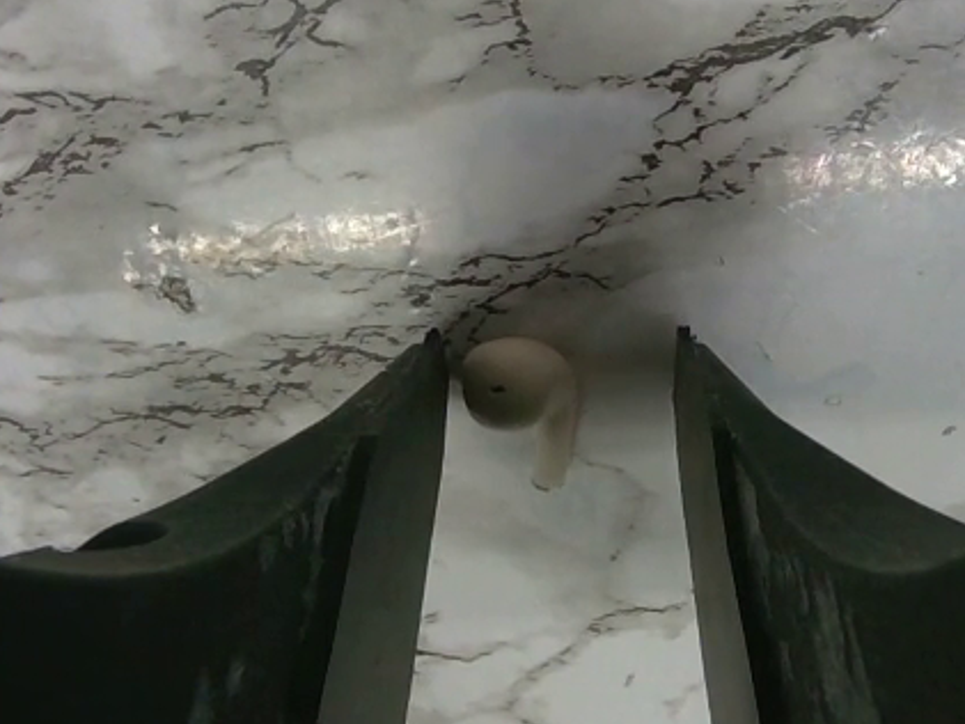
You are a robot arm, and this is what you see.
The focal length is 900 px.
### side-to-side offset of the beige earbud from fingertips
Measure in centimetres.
My estimate is 0.6 cm left.

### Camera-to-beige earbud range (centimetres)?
It's 14.9 cm away.

